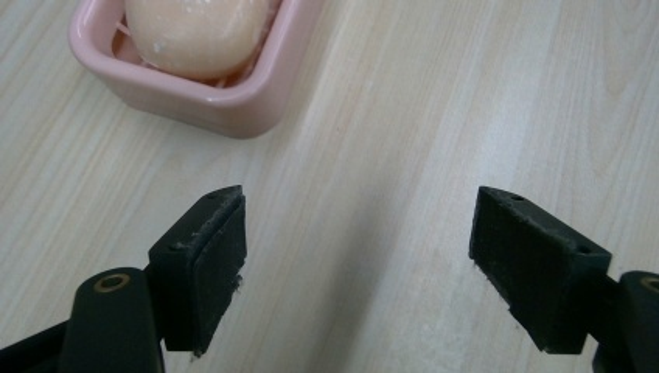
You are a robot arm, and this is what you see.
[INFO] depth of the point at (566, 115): 16.6 cm
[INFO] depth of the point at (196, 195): 15.3 cm
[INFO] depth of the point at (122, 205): 15.1 cm
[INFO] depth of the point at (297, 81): 16.4 cm
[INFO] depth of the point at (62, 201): 15.0 cm
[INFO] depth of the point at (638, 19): 17.8 cm
